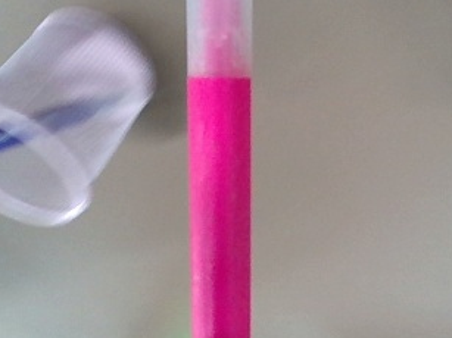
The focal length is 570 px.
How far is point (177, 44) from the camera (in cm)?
33.2
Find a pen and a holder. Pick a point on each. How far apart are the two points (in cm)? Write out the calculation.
Pen: pixel (221, 215), depth ≈ 13.4 cm
Holder: pixel (68, 66), depth ≈ 31.6 cm
Difference in the image plane ≈ 12.6 cm
Depth difference = 31.6 - 13.4 = 18.2 cm
Distance = sqrt(difference in the image plane^2 + depth difference^2) = sqrt(12.6^2 + 18.2^2) = 22.1 cm
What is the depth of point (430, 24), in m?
0.28
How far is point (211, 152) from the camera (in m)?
0.13
